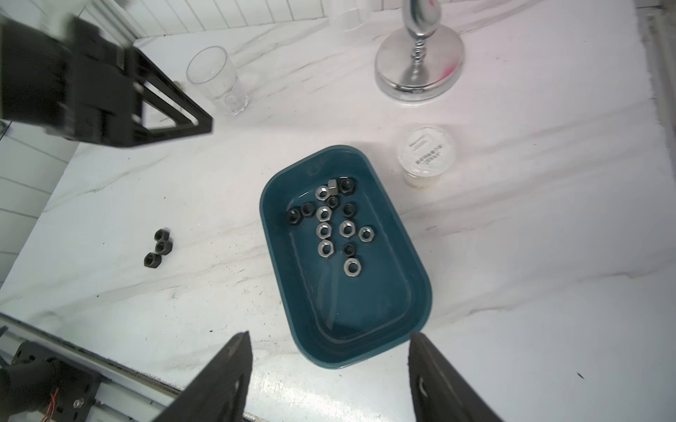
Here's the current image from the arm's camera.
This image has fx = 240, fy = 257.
does the tool need to go right to center on the black nut at 153,260
Answer:
No.
What advance is still needed to bring the fingertips level with the black nut at 153,260? Measure in cm. Answer in a sentence.
Answer:
Moving straight along its axis, the tool tip reaches the level of the black nut at 153,260 after 26.1 cm.
